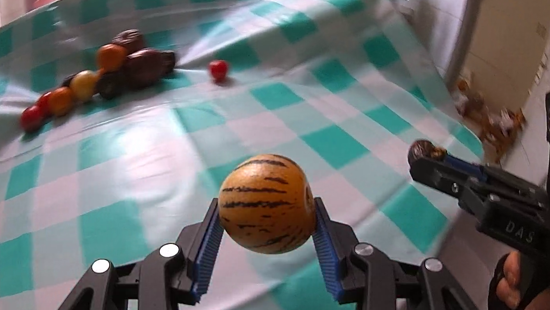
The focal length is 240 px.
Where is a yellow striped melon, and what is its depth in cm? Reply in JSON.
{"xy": [265, 198], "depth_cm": 9.2}
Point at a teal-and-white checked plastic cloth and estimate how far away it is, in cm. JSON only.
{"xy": [335, 86], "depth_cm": 34.9}
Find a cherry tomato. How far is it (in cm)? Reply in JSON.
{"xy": [218, 68], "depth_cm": 32.8}
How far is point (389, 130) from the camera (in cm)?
27.9
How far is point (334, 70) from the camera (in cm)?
36.3
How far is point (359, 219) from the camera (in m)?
0.17
